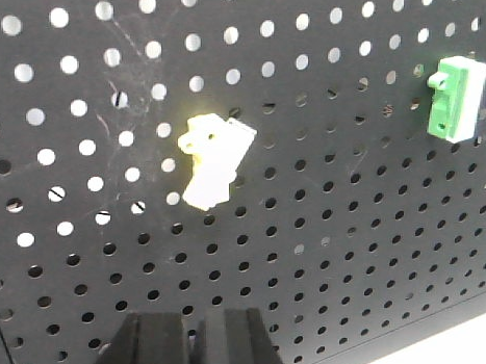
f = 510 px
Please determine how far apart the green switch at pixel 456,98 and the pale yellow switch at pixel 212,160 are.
12.1 cm
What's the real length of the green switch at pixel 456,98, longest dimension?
3.8 cm
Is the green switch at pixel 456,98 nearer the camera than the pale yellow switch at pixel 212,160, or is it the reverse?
The pale yellow switch
